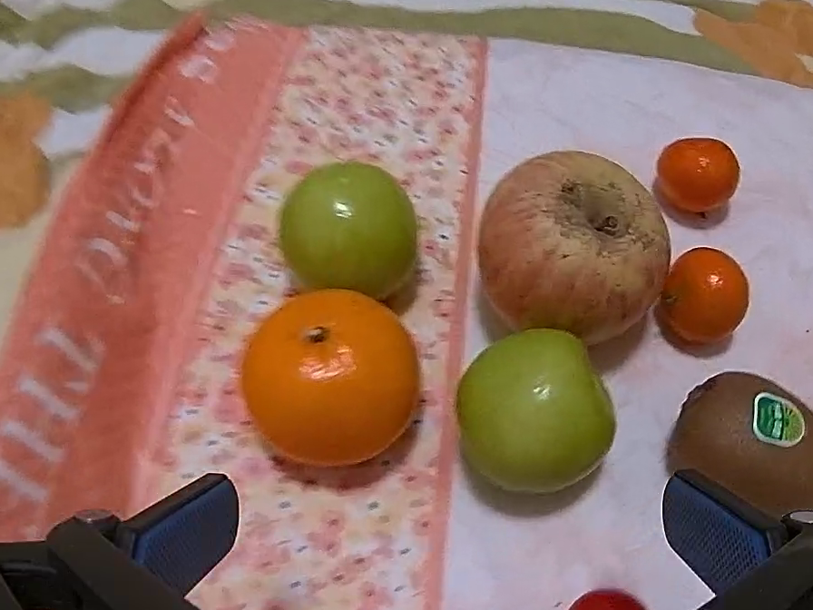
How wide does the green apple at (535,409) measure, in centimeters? 5.0 cm
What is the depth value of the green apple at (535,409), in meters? 0.204 m
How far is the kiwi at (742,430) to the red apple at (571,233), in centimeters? 8.7 cm
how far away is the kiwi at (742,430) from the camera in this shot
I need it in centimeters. 20.7 cm
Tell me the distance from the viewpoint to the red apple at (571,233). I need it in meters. 0.218 m
